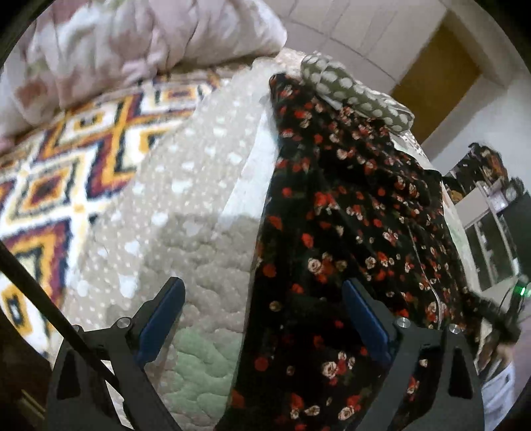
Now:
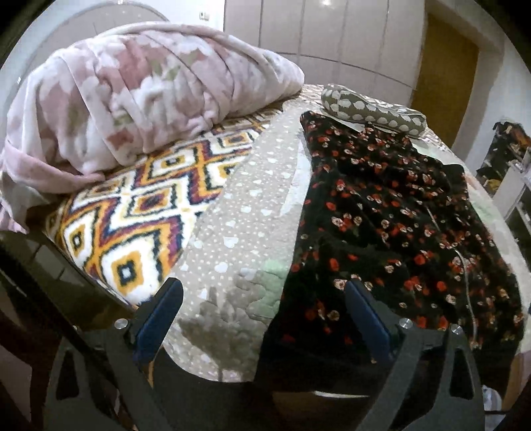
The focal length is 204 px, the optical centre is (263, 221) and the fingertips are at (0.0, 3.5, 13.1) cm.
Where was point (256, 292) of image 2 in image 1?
[170, 382]
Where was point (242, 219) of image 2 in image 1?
[151, 240]
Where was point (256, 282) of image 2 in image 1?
[168, 368]
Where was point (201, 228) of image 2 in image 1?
[89, 253]
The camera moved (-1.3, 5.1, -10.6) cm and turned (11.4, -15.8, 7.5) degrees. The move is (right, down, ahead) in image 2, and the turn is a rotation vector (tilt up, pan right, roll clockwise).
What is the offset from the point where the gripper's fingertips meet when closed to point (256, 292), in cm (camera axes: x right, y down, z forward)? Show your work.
Match in image 1: (170, 382)
Lens distortion: too large to triangulate
Depth by eye ≈ 17.9 cm
Right of the camera ≈ -0.6 cm
Down from the camera ≈ 6.5 cm
Offset = (right, down, depth) - fingertips = (-0.6, 6.5, 17.9) - (0.0, 3.5, 13.1) = (-0.6, 3.0, 4.8) cm
Would the fingertips close on that exact spot? no
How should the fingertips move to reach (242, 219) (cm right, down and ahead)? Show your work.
Match in image 1: (151, 240)
Lens distortion: large, but it mostly cancels out here
Corrected for the turn = (151, 240) rotated by (-11.4, 15.8, -7.5) degrees = (219, 289)
Shift in y = 289 - 219 = 70 px
Pixels from centre = 289 - 221 = 68 px
Depth = (focal length · move down - pixels from centre · move ahead) / shift = (204 · 5.1 - 68 · (-10.6)) / 70 = (1040.4 - (-720.8)) / 70 = 1761.2 / 70 = 25.2 cm
Right of the camera = (x - centre x) · depth / focal length = (242 - 263) · 25.2 / 204 = -2.6 cm
Down from the camera = (y - centre y) · depth / focal length = (219 - 221) · 25.2 / 204 = -0.2 cm
Offset = (right, down, depth) - fingertips = (-2.6, -0.2, 25.2) - (0.0, 3.5, 13.1) = (-2.6, -3.7, 12.1) cm
Would the fingertips close on that exact spot? no
